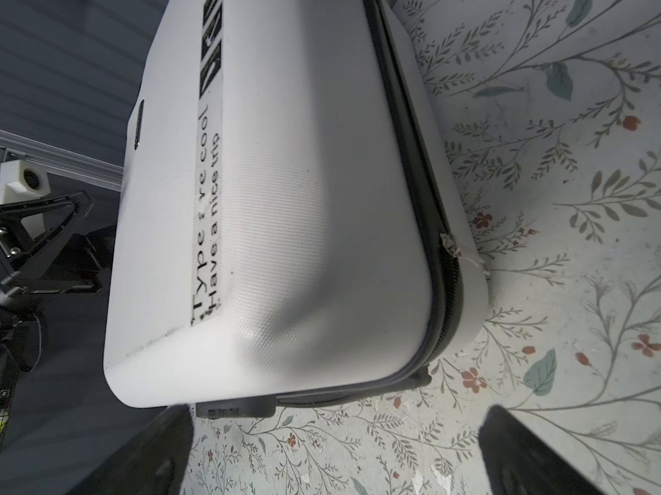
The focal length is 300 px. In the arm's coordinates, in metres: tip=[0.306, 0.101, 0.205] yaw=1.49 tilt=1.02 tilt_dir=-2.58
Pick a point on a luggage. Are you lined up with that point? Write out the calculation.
Luggage: at (297, 280)
Going straight down, the gripper lands at: (509, 375)
Gap right in the picture ~ -0.013 m
Gap up in the picture ~ 0.043 m
Picture right, in the arm's axes = (cos(yaw), sin(yaw)) = (cos(1.49), sin(1.49)) = (0.081, 0.997)
Picture up, in the arm's axes = (-sin(yaw), cos(yaw)) = (-0.997, 0.081)
Move = gap right * picture right + gap up * picture up = -0.013 * (0.081, 0.997) + 0.043 * (-0.997, 0.081) = (-0.044, -0.009) m
Goal = tip + move = (0.306, 0.101) + (-0.044, -0.009) = (0.262, 0.092) m
Length of the move = sqrt((-0.044)**2 + (-0.009)**2) = 0.045 m
Lined up (within 0.02 m)? 0.045 >= 0.02, so no
